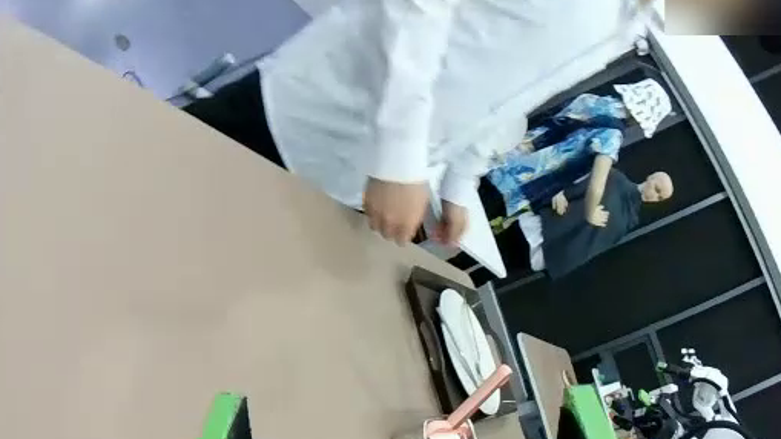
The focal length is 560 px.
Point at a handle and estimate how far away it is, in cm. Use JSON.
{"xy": [502, 372], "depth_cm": 70.4}
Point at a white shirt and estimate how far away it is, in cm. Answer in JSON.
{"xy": [496, 6], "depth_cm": 71.9}
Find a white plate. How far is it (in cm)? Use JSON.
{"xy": [465, 339], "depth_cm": 105.2}
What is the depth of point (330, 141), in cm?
84.9
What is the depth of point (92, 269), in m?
0.379
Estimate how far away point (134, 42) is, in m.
1.819
